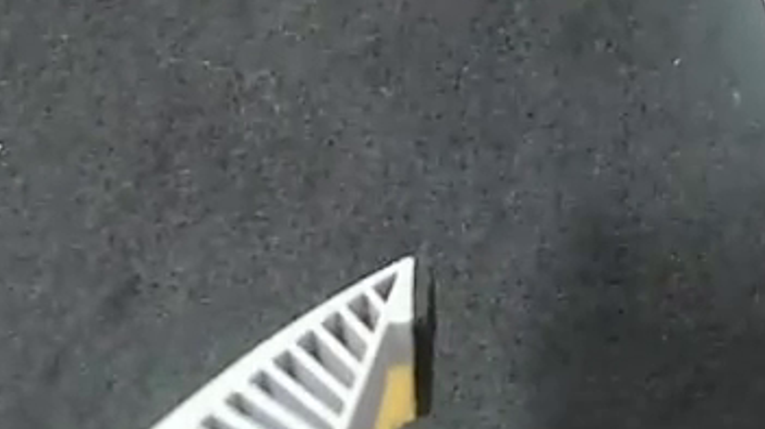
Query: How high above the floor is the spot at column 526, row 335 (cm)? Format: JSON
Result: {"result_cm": 0.0}
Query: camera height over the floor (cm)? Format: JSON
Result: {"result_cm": 14.6}
